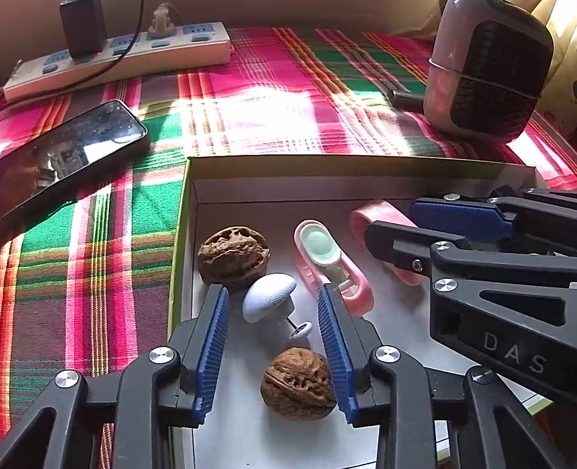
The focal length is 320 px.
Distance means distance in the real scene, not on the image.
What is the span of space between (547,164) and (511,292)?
0.311 meters

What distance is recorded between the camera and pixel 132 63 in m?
0.256

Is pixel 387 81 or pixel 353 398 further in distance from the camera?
pixel 387 81

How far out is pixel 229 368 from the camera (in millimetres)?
128

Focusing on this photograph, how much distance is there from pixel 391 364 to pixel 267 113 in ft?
0.698

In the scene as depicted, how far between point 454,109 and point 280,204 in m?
0.170

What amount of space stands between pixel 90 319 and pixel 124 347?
0.024 m

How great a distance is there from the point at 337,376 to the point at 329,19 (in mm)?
506

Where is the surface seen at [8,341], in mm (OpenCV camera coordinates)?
(-144, 60, 114)

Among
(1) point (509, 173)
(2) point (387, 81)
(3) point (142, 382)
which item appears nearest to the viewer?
(3) point (142, 382)

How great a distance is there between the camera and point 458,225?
145mm

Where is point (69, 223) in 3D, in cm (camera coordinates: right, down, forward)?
(-13.0, -0.5, 16.1)

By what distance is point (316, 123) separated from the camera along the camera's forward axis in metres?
0.240

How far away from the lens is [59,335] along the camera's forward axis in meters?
0.123

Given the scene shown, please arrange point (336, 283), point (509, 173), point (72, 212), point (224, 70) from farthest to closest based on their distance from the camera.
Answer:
1. point (224, 70)
2. point (509, 173)
3. point (72, 212)
4. point (336, 283)

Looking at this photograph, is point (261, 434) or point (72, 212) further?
point (72, 212)

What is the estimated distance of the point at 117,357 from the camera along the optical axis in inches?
4.88

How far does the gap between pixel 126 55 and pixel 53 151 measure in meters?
0.136

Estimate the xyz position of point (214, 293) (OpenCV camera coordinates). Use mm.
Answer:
(-26, 21, 110)

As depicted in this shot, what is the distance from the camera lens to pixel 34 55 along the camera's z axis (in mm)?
312

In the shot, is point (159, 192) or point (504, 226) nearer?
point (504, 226)

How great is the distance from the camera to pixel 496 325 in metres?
0.067

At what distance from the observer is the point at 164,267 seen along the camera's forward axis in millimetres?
154
